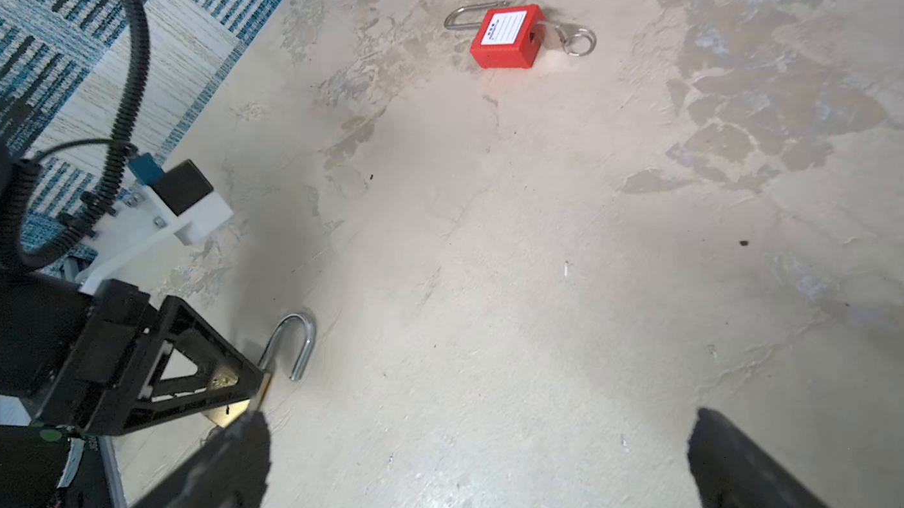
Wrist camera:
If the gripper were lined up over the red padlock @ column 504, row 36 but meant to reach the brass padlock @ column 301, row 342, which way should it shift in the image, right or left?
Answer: left
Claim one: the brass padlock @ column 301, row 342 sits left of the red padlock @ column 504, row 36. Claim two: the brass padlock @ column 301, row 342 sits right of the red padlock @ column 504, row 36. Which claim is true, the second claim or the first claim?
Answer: the first claim
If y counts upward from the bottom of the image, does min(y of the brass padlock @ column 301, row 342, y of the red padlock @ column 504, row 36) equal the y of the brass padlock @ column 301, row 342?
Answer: yes
